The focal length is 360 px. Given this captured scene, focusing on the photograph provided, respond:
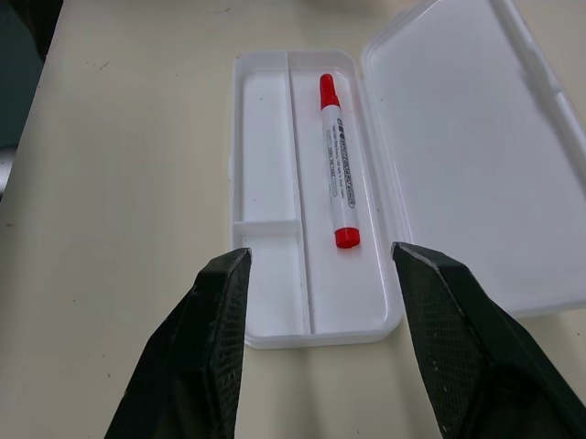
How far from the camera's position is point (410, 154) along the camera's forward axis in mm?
209

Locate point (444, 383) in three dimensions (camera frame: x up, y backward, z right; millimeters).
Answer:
(-34, -73, 32)

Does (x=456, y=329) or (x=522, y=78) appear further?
(x=522, y=78)

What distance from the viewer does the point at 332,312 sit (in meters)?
0.189

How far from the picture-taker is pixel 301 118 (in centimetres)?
24.3

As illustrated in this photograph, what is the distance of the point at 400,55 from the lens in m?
0.237

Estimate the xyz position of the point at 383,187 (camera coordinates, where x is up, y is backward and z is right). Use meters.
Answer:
(0.019, -0.216, 0.057)

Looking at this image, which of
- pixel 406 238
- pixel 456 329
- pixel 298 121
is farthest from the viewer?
pixel 298 121

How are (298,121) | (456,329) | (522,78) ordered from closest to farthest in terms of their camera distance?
(456,329) → (522,78) → (298,121)

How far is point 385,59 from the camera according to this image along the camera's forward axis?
0.252 meters

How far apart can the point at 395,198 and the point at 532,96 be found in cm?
8.1

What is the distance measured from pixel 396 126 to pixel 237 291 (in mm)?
179

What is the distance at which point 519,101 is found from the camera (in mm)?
154

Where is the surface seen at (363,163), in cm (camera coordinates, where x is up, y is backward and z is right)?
(3.5, -22.8, 4.8)

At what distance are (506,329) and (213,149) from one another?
0.202 meters

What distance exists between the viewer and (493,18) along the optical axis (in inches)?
6.68

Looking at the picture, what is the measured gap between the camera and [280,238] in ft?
0.682

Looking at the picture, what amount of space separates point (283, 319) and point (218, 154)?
4.44 inches

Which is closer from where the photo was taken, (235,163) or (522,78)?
(522,78)

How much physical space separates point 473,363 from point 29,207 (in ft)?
0.808

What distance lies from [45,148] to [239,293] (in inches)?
8.62

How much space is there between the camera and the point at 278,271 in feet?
0.655

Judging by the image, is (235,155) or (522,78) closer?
(522,78)
